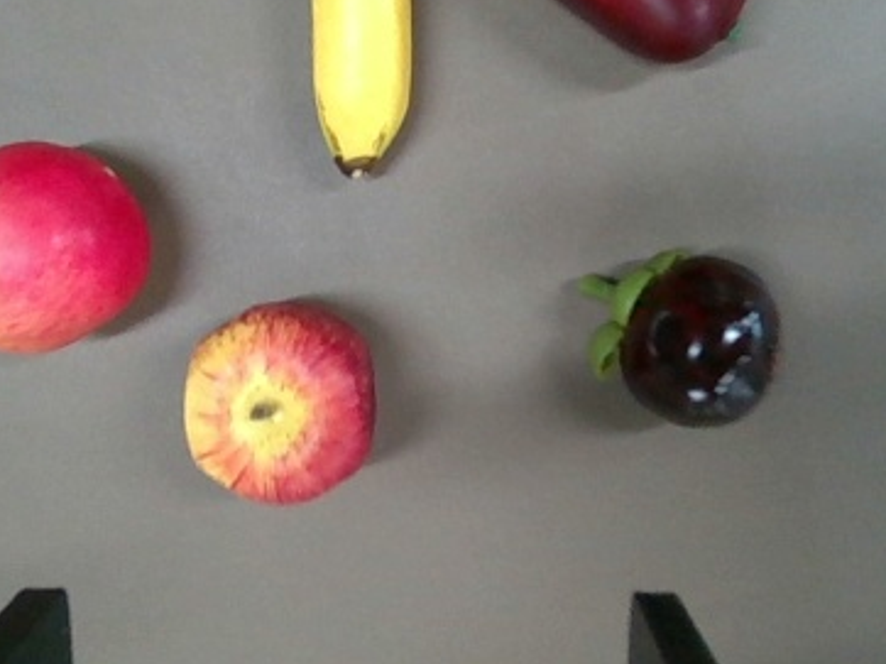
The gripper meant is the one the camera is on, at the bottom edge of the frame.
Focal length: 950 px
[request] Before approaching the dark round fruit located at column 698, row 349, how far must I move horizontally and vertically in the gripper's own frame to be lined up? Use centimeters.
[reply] 10.8 centimeters right, 2.7 centimeters up.
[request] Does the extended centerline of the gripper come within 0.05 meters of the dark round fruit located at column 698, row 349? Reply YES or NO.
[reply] NO
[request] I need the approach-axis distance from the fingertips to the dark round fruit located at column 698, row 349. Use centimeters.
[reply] 16.0 centimeters forward.
